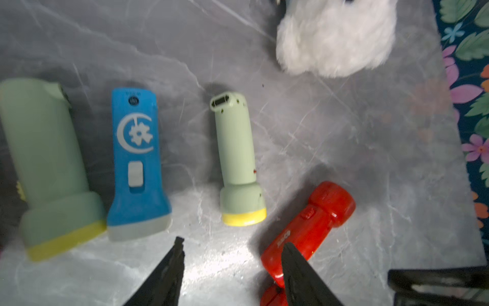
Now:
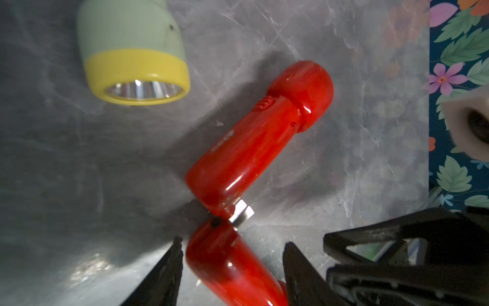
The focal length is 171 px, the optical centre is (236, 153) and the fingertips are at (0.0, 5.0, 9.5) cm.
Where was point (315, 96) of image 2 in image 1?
[340, 208]
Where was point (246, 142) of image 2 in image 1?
[298, 241]
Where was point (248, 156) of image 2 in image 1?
[300, 249]
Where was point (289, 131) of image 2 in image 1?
[326, 231]
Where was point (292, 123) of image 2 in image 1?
[327, 227]
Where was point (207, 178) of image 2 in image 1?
[275, 263]
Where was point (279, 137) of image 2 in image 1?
[319, 236]
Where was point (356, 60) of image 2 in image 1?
[378, 156]
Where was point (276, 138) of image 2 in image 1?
[317, 237]
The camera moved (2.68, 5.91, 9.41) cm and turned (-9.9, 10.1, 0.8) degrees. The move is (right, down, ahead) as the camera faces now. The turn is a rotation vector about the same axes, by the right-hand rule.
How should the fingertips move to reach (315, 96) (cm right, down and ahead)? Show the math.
In image 1: (340, 208)
Lens distortion: small, but non-square pixels can throw off triangulation
Depth by eye ≈ 12.0 cm
Right of the camera ≈ 5.5 cm
Down from the camera ≈ -3.8 cm
From the fingertips = (right, down, depth) - fingertips = (5.5, -3.8, 12.0) - (0.0, 5.0, 9.5) = (5.5, -8.8, 2.5) cm
Between the fingers? no
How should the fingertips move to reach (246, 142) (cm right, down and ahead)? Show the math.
In image 1: (298, 241)
Lens distortion: small, but non-square pixels can throw off triangulation
Depth by eye ≈ 10.8 cm
Right of the camera = (x - centre x) × depth / focal length = (246 - 236) × 10.8 / 171 = 0.6 cm
Down from the camera = (y - centre y) × depth / focal length = (142 - 153) × 10.8 / 171 = -0.7 cm
From the fingertips = (right, down, depth) - fingertips = (0.6, -0.7, 10.8) - (0.0, 5.0, 9.5) = (0.6, -5.7, 1.3) cm
Between the fingers? no
